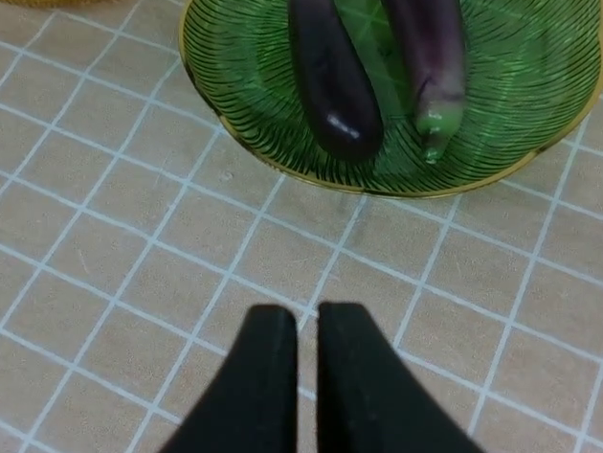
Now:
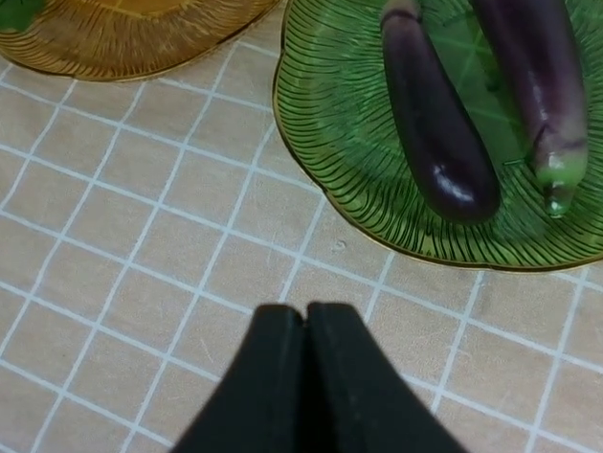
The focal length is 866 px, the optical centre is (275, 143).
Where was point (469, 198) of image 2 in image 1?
[355, 135]
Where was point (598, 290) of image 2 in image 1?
[462, 231]
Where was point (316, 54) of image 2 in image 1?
[225, 4]
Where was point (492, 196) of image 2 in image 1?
[376, 139]
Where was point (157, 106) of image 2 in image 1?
[62, 38]
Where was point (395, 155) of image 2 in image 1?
[289, 102]
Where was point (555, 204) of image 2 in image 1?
[430, 151]
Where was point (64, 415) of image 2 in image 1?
out of view
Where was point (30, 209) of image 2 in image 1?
out of view
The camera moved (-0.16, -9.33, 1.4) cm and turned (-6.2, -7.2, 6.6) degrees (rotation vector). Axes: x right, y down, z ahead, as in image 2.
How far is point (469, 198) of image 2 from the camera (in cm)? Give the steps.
In image 1: (355, 135)
Lens distortion: small
Corrected for the turn = (355, 135) rotated by (6.2, 7.2, -6.6) degrees = (461, 24)
Parallax in y = 24 - 198 = -174 px
Pixels from centre = 24 - 143 = -119 px
Depth = (focal length × move down - pixels from centre × move ahead) / parallax = (866 × (-9.33) - (-119) × 1.4) / (-174) = (-8079.78 - (-166.6)) / (-174) = -7913.18 / (-174) = 45.5 cm
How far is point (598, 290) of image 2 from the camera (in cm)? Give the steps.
In image 1: (462, 231)
Lens distortion: small
Corrected for the turn = (462, 231) rotated by (6.2, 7.2, -6.6) degrees = (582, 109)
Parallax in y = 109 - 290 = -181 px
Pixels from centre = 109 - 143 = -34 px
Depth = (focal length × move down - pixels from centre × move ahead) / parallax = (866 × (-9.33) - (-34) × 1.4) / (-181) = (-8079.78 - (-47.6)) / (-181) = -8032.18 / (-181) = 44.4 cm
